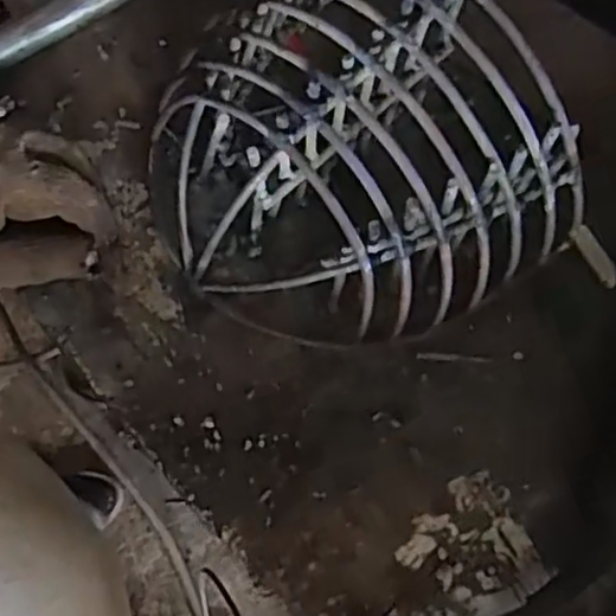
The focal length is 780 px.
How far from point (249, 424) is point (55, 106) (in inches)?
8.71

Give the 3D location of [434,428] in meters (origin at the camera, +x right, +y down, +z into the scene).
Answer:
(0.067, 0.064, 0.427)

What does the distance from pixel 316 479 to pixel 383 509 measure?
3.7 centimetres

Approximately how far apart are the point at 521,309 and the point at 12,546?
0.962 ft

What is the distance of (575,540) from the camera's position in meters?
0.414

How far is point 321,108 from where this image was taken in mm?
360

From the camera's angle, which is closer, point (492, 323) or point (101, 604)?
point (101, 604)

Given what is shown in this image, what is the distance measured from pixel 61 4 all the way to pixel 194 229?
0.152m

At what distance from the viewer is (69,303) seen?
418 millimetres

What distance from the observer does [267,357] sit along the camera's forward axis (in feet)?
1.399

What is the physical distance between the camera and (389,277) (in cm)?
42.7

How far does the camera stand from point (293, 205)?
45.1 centimetres

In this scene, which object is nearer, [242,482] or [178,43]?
[242,482]

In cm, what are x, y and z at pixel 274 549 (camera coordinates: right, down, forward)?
(-1.7, 11.9, 39.5)

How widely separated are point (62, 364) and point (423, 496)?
990mm

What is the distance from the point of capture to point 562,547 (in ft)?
1.354

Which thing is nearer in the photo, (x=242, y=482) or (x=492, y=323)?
(x=242, y=482)

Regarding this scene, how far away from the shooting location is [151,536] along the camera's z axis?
1.228 m

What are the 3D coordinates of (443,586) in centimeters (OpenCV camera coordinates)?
(6.7, 13.8, 40.0)

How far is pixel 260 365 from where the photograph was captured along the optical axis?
0.424 metres

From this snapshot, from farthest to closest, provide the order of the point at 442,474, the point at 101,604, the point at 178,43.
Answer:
1. the point at 178,43
2. the point at 442,474
3. the point at 101,604

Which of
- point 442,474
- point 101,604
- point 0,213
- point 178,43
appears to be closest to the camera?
point 101,604

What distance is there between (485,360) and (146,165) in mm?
222
